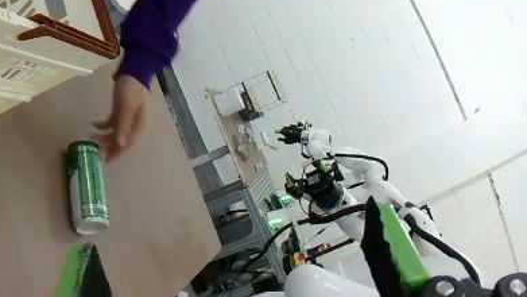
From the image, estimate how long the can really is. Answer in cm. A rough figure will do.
14 cm
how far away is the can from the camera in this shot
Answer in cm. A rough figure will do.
67 cm
